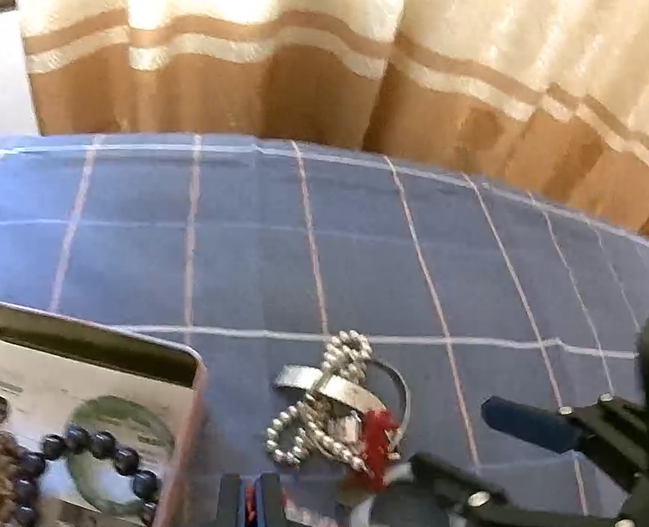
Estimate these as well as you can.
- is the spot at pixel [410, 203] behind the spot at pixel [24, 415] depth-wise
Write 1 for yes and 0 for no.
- 1
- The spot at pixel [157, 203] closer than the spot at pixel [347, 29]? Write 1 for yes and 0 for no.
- 1
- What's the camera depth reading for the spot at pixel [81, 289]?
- About 272 mm
